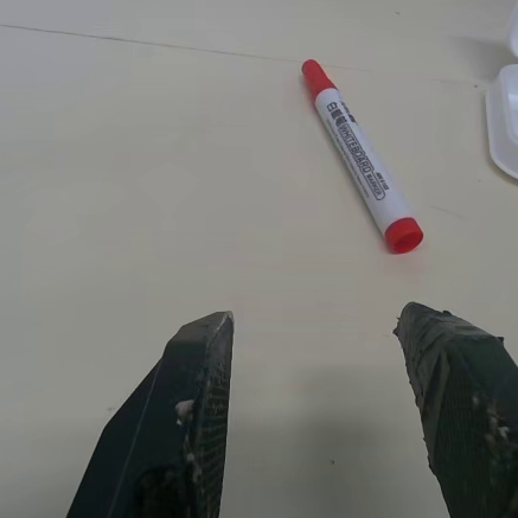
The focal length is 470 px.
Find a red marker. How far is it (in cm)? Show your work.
Pixel: (362, 155)
Endpoints: (345, 162), (372, 148)
Size in pixels = √((372 − 345)² + (162 − 148)²) = 30 px
True size ≈ 1.3 cm
Depth = focal length × true size ÷ size in pixels = 470 × 1.3 ÷ 30 = 20.4 cm
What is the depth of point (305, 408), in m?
0.11
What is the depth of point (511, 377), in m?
0.07
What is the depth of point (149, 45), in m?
0.25
